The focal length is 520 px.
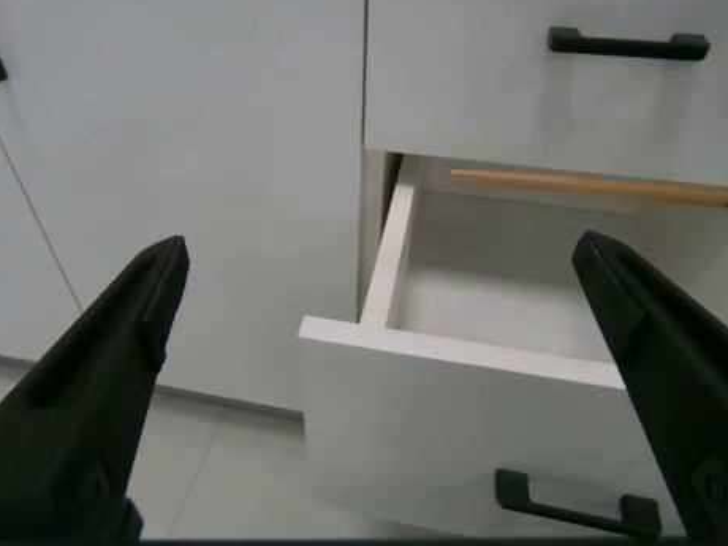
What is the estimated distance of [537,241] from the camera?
639mm

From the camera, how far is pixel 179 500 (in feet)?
2.379

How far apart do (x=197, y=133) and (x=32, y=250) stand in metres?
0.300

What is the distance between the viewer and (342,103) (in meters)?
0.438

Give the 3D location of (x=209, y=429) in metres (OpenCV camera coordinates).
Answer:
(-0.242, 0.246, 0.797)

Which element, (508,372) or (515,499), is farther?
(515,499)

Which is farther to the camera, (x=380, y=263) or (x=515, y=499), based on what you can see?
(x=380, y=263)

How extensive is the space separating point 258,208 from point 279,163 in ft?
0.186

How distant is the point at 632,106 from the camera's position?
403 mm

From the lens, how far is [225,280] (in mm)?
586

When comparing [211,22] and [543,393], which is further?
[211,22]

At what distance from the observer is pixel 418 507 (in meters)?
0.419

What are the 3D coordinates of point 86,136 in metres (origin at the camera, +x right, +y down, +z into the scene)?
(-0.274, -0.134, 0.502)

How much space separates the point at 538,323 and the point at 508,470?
22.2cm

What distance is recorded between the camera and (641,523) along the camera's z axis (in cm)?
33.5

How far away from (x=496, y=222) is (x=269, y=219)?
296 mm

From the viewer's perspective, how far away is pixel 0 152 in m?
0.532

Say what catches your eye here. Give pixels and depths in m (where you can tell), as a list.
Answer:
- chopstick [587,185]
- drawer [477,348]: 0.297 m
